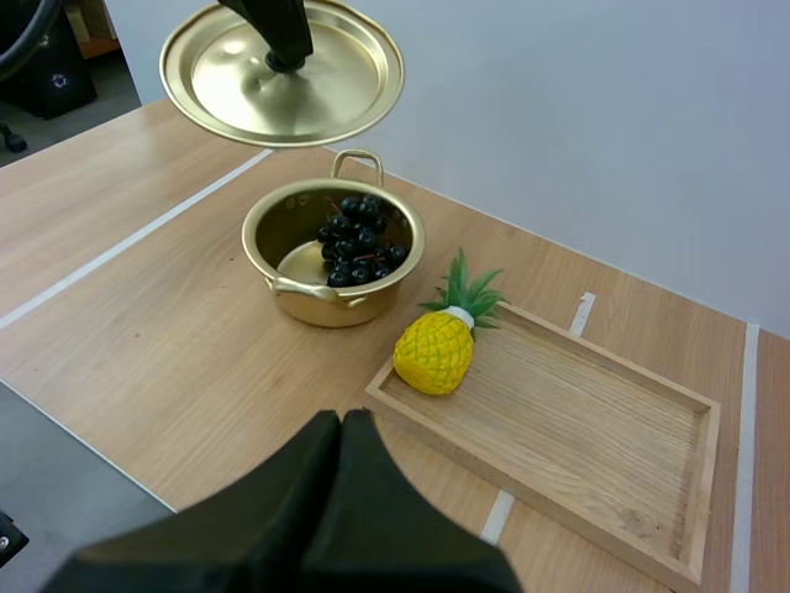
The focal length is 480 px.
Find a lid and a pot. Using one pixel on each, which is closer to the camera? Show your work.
Lid: at (224, 74), depth ≈ 33.3 cm
Pot: at (284, 222), depth ≈ 48.4 cm
Depths: 33.3 < 48.4
Closer to the camera: lid
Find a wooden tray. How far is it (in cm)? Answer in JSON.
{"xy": [601, 444], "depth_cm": 38.7}
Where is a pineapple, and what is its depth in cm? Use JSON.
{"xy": [432, 358], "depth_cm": 36.3}
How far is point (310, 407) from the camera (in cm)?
39.6
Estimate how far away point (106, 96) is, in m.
1.985
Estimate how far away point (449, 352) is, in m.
0.369
